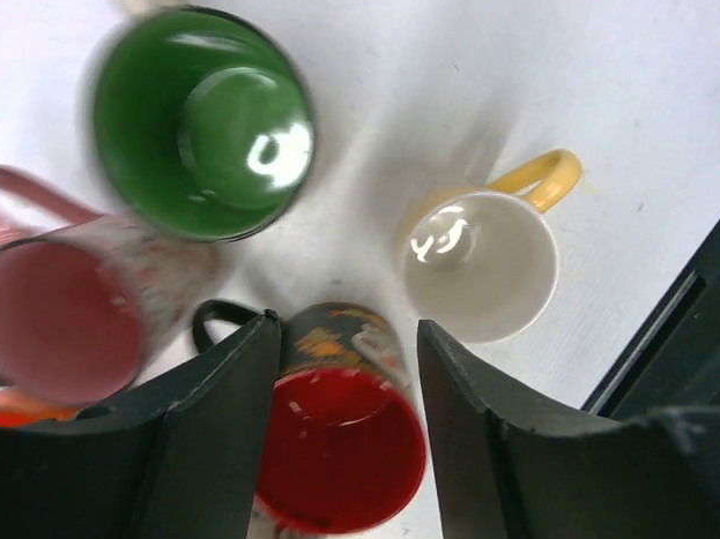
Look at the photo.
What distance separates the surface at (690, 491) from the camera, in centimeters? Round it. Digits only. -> 3
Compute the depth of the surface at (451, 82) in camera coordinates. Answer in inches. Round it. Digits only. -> 12
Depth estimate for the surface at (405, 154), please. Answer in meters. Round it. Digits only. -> 0.31
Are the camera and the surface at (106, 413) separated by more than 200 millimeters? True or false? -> False.
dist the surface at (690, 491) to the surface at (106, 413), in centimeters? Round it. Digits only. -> 8
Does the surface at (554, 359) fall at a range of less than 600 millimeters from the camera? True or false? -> True.
